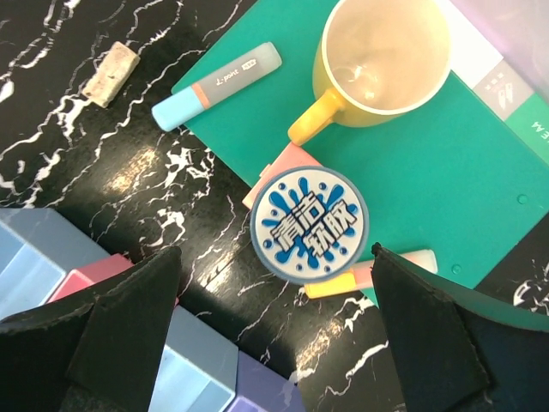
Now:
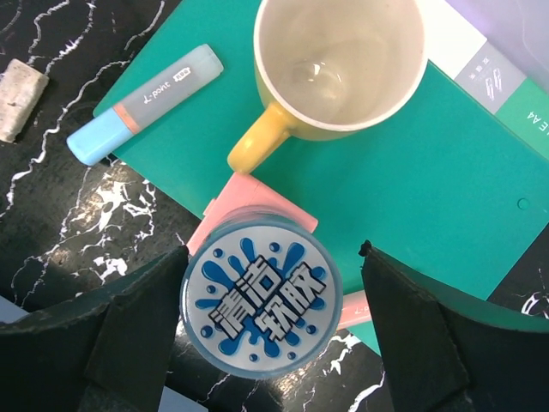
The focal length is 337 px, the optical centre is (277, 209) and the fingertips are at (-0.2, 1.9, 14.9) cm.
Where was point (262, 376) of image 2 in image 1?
[304, 282]
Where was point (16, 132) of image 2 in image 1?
[110, 100]
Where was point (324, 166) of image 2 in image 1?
[357, 150]
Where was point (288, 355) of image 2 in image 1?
[324, 268]
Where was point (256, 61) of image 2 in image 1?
[321, 53]
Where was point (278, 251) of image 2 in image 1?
[324, 189]
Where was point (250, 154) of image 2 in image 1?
[307, 127]
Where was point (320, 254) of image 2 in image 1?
[354, 194]
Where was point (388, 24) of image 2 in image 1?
[422, 37]
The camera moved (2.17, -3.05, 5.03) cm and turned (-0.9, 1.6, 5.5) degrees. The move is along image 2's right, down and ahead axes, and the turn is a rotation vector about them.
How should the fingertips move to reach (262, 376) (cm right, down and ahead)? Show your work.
In image 1: (304, 282)
Lens distortion: small
Without the rotation = (304, 282) rotated by (0.9, -1.6, -5.5) degrees = (301, 274)
Parallax in y = 274 - 376 = -102 px
Pixels from centre = 274 - 209 = 65 px
Depth = (focal length * move down - pixels from centre * move ahead) / parallax = (337 * (-3.05) - 65 * 5.03) / (-102) = (-1027.85 - 326.95) / (-102) = -1354.8 / (-102) = 13.3 cm
Right of the camera = (x - centre x) * depth / focal length = (262 - 277) * 13.3 / 337 = -0.6 cm
Down from the camera = (y - centre y) * depth / focal length = (376 - 209) * 13.3 / 337 = 6.6 cm
From the fingertips = (right, down, depth) - fingertips = (-0.6, 6.6, 13.3) - (-0.2, 1.9, 14.9) = (-0.4, 4.7, -1.6) cm
Would the fingertips close on that exact spot? maybe
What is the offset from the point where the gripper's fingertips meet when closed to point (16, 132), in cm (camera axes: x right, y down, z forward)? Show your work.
In image 1: (110, 100)
Lens distortion: small
Without the rotation = (110, 100) rotated by (0.9, -1.6, -5.5) degrees = (87, 110)
Parallax in x = 87 - 16 = 71 px
Pixels from centre = 87 - 277 = -190 px
Depth = (focal length * move right - pixels from centre * move ahead) / parallax = (337 * 2.17 - (-190) * 5.03) / 71 = (731.29 - (-955.7)) / 71 = 1686.99 / 71 = 23.8 cm
Right of the camera ≈ -18.7 cm
Down from the camera ≈ -5.5 cm
From the fingertips = (right, down, depth) - fingertips = (-18.7, -5.5, 23.8) - (-0.2, 1.9, 14.9) = (-18.5, -7.4, 8.9) cm
Would the fingertips close on that exact spot? no
